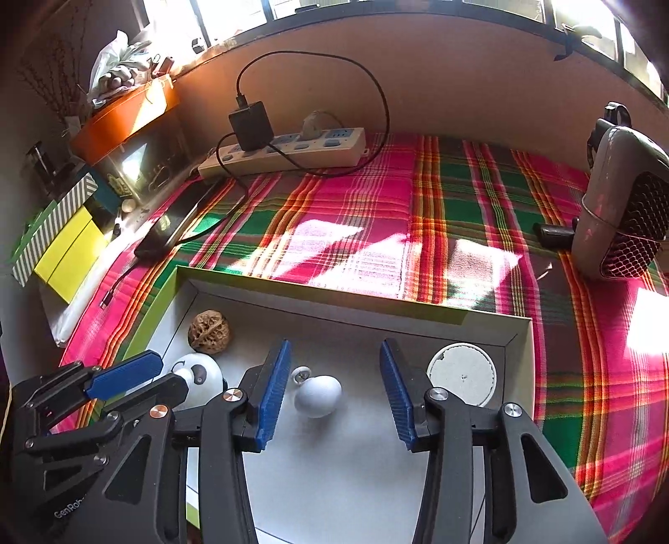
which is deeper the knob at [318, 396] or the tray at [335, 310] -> tray
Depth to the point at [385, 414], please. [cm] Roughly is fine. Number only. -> 12
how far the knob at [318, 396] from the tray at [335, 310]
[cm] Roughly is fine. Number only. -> 5
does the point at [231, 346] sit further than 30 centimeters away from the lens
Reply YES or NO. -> NO.
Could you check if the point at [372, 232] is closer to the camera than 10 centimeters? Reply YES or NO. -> NO.
